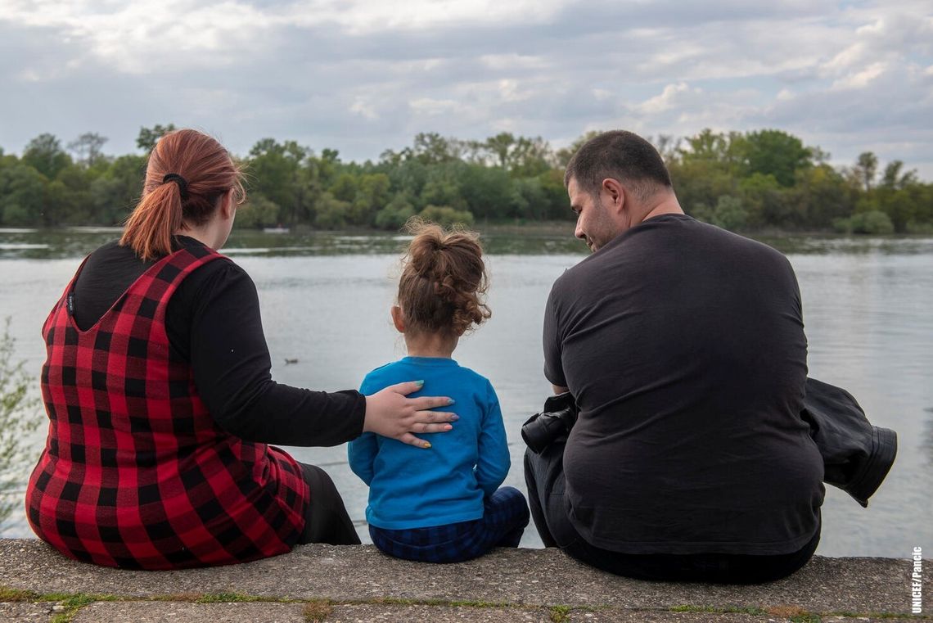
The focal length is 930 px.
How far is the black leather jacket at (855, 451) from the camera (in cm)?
235.7
